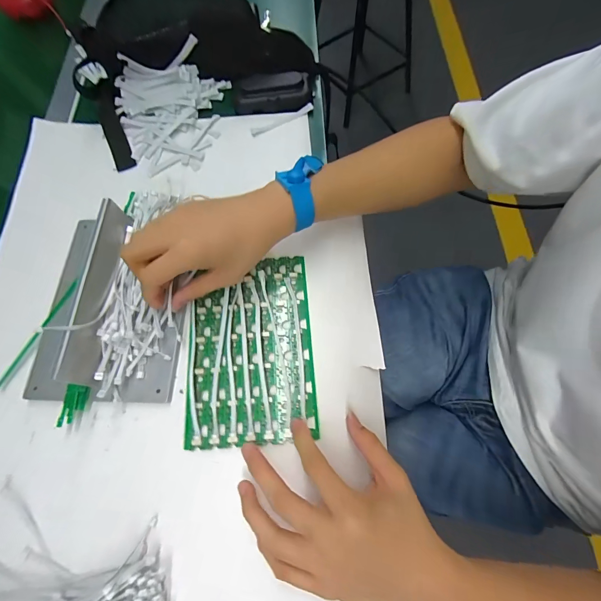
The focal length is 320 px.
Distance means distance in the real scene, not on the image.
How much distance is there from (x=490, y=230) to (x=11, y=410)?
0.715 metres

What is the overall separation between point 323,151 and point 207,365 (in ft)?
0.988

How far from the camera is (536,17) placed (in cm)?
65.7

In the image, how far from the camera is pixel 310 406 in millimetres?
292

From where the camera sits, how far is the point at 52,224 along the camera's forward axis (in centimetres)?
37.4

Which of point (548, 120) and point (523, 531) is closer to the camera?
point (548, 120)

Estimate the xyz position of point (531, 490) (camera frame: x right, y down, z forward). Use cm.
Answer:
(26.5, 21.8, 36.6)

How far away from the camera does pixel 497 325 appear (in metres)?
0.403

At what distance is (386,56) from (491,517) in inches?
63.14

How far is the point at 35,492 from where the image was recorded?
10.89 inches

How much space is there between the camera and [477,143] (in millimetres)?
293

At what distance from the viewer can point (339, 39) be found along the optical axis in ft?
4.492

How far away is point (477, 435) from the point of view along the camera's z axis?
1.290ft

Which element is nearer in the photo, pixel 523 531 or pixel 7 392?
pixel 7 392

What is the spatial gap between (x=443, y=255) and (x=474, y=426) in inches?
13.34

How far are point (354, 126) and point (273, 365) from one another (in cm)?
138.7

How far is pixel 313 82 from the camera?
17.53 inches

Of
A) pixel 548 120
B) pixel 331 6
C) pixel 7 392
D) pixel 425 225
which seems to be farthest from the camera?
pixel 331 6

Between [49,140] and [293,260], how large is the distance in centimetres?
34.6

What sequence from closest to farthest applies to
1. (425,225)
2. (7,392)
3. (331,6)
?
(7,392)
(425,225)
(331,6)

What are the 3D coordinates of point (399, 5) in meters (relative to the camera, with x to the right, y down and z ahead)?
(0.353, -1.052, 1.133)

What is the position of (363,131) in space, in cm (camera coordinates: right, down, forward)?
(28.3, -75.8, 142.7)

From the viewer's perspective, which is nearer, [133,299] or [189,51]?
[133,299]
